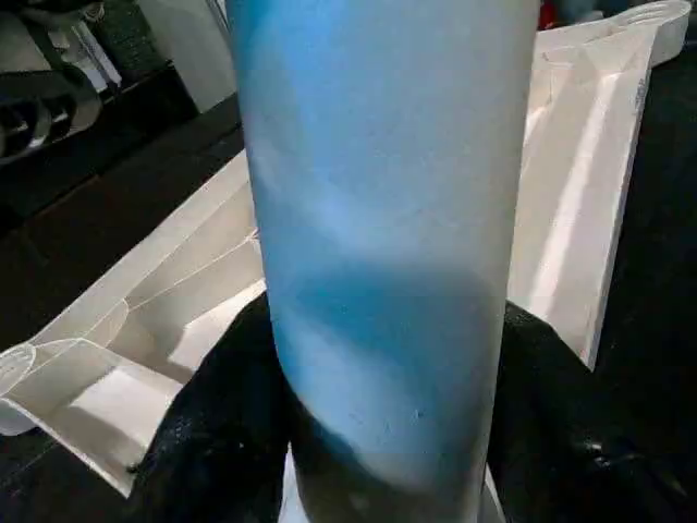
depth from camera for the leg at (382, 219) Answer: 2.2 in
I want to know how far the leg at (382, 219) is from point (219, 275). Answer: 11.0 in
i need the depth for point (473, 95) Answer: 2.1 in
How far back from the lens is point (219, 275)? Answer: 12.5 in
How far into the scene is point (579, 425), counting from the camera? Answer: 2.5 in
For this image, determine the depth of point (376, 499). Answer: 2.9 in
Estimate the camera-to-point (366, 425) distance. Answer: 2.7 in
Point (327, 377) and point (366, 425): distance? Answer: 0.4 in
